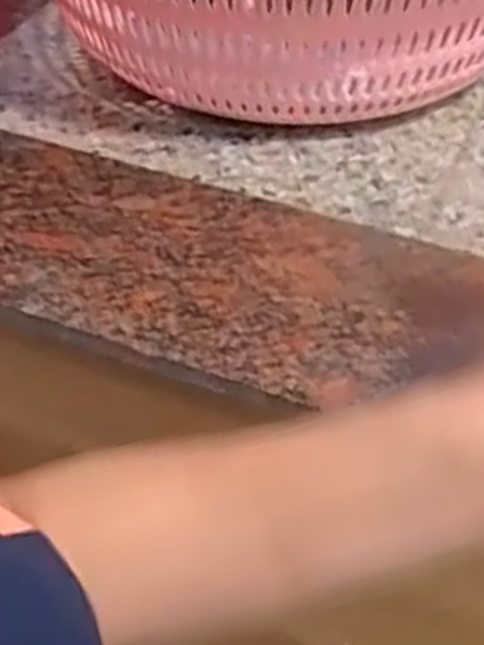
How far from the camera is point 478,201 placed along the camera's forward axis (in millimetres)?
561

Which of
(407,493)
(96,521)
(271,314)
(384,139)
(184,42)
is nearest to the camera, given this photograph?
(407,493)

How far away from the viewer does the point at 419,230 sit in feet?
1.78

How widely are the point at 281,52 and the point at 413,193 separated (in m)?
0.11

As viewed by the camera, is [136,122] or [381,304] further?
[136,122]

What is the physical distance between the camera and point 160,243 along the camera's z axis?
528 millimetres

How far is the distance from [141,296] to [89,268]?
0.04 meters

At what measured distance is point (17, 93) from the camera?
2.105 feet

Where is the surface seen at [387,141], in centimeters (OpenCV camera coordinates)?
(8.8, -11.0, 60.3)

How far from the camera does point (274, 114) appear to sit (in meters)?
0.58

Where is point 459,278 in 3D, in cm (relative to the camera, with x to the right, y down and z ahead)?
(11.0, -2.2, 50.7)

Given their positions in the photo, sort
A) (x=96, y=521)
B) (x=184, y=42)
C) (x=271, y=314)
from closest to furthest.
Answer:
(x=96, y=521)
(x=271, y=314)
(x=184, y=42)

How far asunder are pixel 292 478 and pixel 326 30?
0.935 feet

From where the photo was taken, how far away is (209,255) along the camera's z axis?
20.49 inches

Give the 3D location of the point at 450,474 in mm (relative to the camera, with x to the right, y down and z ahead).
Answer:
(61, 44, 296)

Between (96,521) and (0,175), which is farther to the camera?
(0,175)

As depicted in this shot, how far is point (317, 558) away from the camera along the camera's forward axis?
32.7 centimetres

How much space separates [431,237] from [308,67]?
11.5 cm

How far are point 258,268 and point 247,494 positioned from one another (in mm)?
198

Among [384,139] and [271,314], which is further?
[384,139]

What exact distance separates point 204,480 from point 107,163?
0.29m

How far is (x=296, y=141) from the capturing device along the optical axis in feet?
1.98

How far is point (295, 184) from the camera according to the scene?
57.0cm
